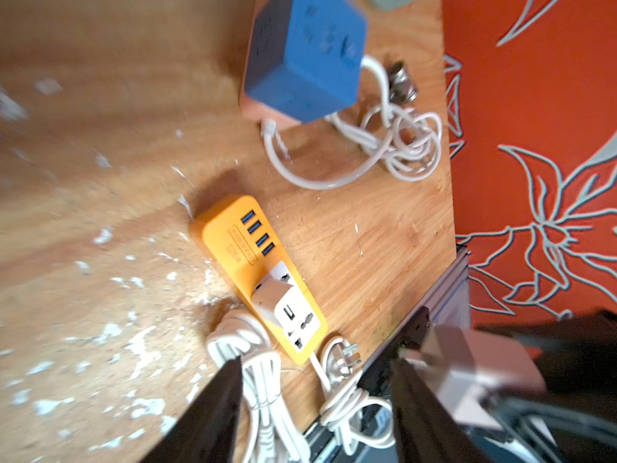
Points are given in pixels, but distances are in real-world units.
direct distance pixel (93,306)–pixel (259,51) - 0.191 m
direct distance pixel (459,71)–pixel (167,359) - 0.609 m
direct distance pixel (333,395)–pixel (75,285) - 0.266 m
viewer distance to pixel (333,395) - 0.303 m
pixel (167,359) observed depth - 0.205 m
lens-to-pixel (459,71) distance - 0.477 m
pixel (75,285) depth value - 0.165 m
extra camera distance pixel (224,83) compared to pixel (259,51) - 0.038 m
